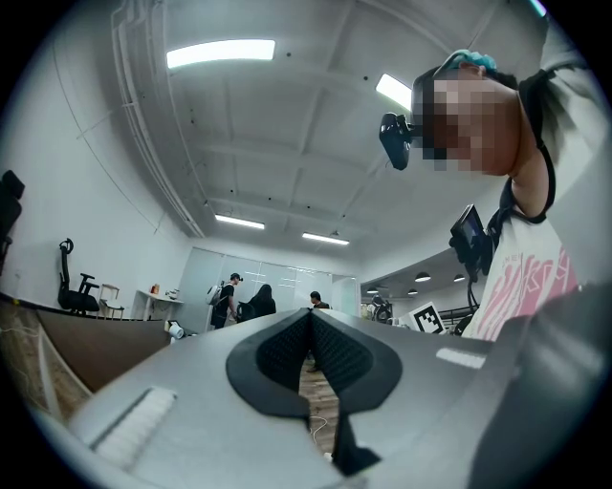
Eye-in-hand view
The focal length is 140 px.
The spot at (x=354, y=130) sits 2076 millimeters from the camera.
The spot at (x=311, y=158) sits 2638 millimeters from the camera.
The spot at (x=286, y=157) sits 2540 millimeters from the camera.
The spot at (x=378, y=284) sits 6126 millimeters from the camera.
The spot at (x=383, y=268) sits 3838 millimeters from the camera.
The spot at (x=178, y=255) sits 3215 millimeters from the camera.
